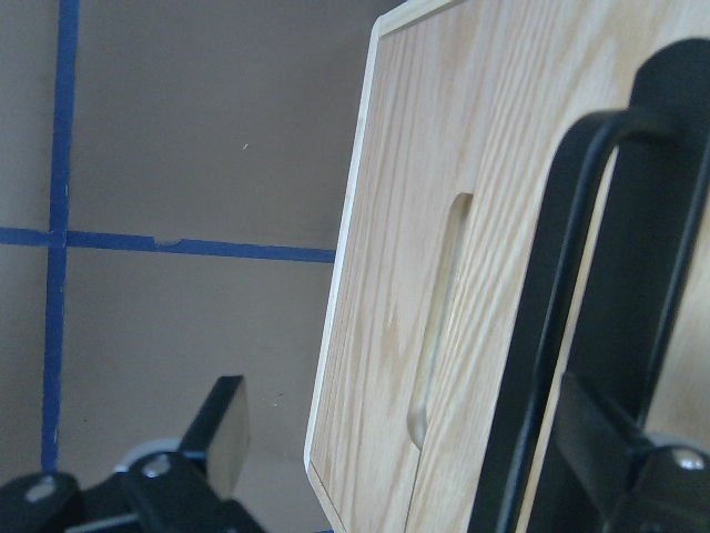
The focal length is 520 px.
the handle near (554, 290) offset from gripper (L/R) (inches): right 1.5
